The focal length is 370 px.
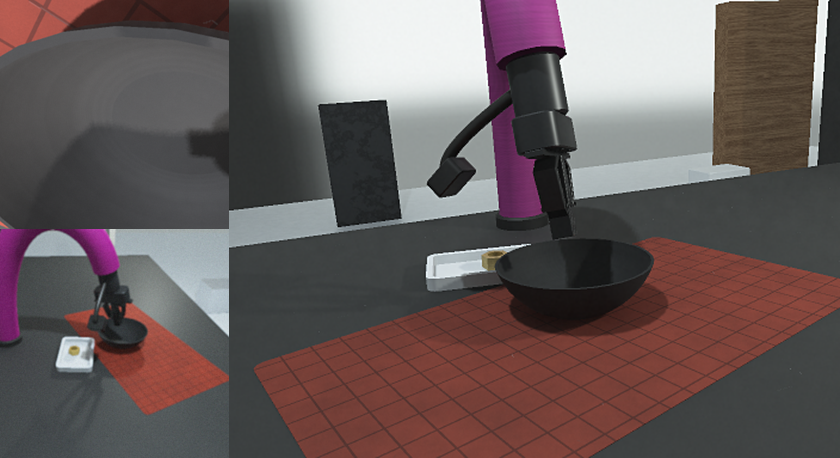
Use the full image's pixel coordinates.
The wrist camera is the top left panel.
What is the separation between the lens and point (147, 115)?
0.580ft

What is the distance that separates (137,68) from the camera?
0.16 m

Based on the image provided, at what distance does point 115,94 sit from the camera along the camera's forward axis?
0.566 ft

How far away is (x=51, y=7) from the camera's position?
0.15 metres

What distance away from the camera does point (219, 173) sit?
0.630ft

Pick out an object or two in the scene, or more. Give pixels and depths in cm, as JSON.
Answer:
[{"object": "bowl", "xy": [176, 155], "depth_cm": 19.1}]

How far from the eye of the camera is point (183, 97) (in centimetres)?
16.2
